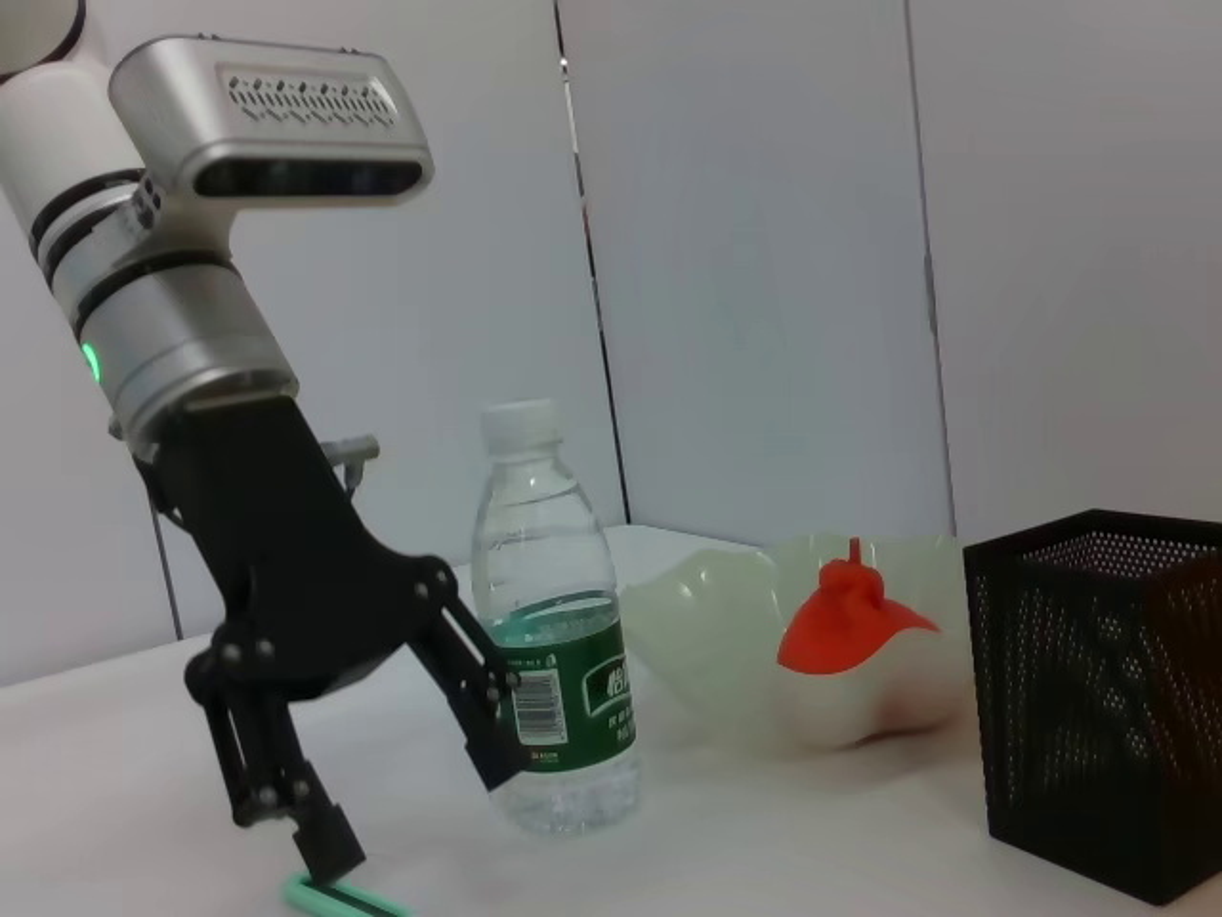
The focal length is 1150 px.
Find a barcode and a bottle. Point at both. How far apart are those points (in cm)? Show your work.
Barcode: at (537, 696), depth: about 46.4 cm
Bottle: at (541, 558), depth: about 46.3 cm
Offset in the image plane: about 5.5 cm
Depth offset = 46.4 - 46.3 = 0.1 cm
Straight-line distance = sqrt(offset in the image plane^2 + depth offset^2) = sqrt(5.5^2 + 0.1^2) = 5.5 cm
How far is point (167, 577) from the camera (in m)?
0.880
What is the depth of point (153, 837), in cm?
52.8
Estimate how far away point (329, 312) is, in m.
0.928
